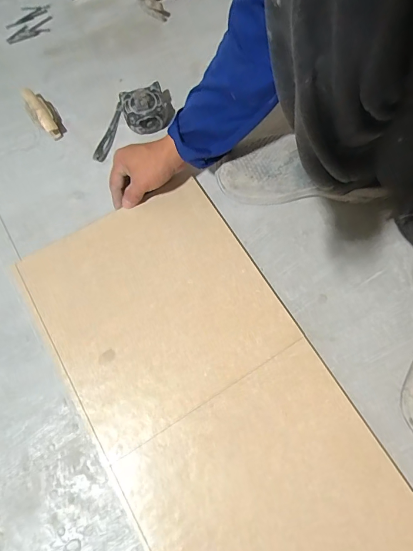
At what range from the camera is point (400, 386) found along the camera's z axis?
0.47 metres

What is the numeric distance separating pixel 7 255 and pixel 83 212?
126mm

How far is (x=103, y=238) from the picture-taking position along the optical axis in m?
0.51

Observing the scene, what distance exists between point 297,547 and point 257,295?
29.9 cm

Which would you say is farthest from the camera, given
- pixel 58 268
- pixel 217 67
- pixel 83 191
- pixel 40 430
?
pixel 83 191

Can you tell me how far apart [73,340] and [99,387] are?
70mm

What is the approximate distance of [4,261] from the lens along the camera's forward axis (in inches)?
20.18

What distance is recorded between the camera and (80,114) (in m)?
0.59

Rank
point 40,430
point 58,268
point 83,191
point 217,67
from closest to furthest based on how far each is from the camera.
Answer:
point 217,67 → point 40,430 → point 58,268 → point 83,191

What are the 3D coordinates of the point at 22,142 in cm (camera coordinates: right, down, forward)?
(-29.5, -21.3, 56.5)

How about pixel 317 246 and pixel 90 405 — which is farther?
pixel 317 246

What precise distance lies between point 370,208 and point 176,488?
472mm

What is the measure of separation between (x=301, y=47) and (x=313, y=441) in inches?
16.45

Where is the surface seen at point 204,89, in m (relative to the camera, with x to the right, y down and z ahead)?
(-0.002, -0.213, 0.404)

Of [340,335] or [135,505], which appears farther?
[340,335]

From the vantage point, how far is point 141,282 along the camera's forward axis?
49.2cm

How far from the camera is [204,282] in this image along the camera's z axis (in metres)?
0.49

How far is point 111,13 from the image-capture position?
63.9 centimetres

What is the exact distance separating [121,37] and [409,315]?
2.183 feet

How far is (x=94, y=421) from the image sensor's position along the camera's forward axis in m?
0.44

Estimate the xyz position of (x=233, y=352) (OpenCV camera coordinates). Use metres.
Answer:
(0.036, 0.102, 0.469)

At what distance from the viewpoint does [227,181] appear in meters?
0.51

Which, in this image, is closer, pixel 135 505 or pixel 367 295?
pixel 135 505
